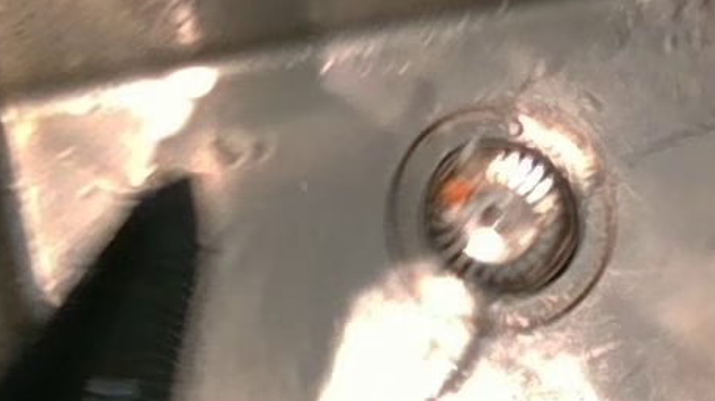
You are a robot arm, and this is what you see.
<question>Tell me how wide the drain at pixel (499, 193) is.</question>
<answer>11 cm</answer>
